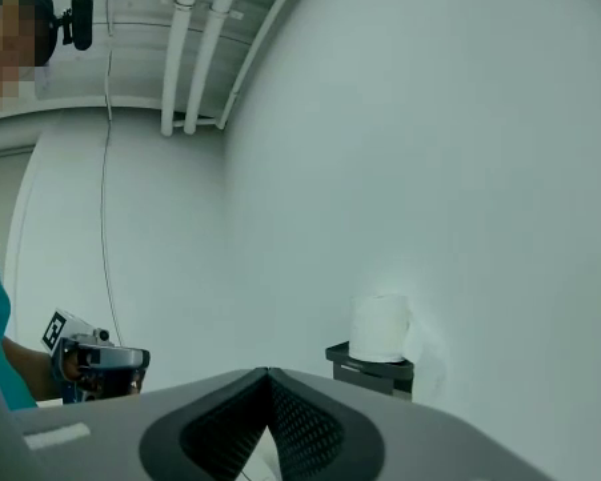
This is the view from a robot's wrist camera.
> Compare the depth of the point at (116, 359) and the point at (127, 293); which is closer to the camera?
point at (116, 359)
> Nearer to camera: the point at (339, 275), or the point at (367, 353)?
point at (367, 353)
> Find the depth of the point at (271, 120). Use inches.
32.8
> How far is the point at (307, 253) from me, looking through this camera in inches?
23.2
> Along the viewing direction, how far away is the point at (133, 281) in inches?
35.9
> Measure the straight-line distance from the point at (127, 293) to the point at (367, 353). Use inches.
49.0
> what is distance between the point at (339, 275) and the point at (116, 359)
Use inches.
17.9
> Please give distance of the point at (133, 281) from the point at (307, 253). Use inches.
41.0
